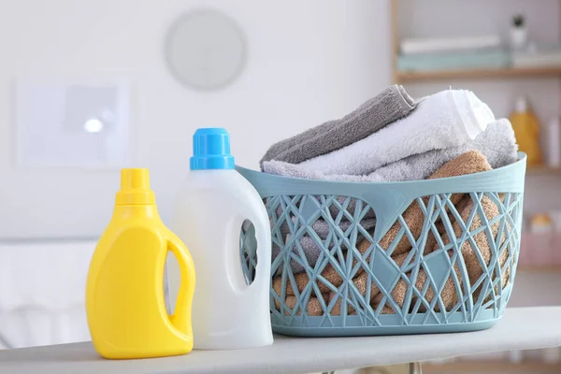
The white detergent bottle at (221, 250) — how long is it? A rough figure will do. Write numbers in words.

Thirty centimetres.

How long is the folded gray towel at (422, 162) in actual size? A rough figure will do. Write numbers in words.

Thirty-seven centimetres.

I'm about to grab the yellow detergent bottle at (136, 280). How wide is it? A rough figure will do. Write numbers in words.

Fourteen centimetres.

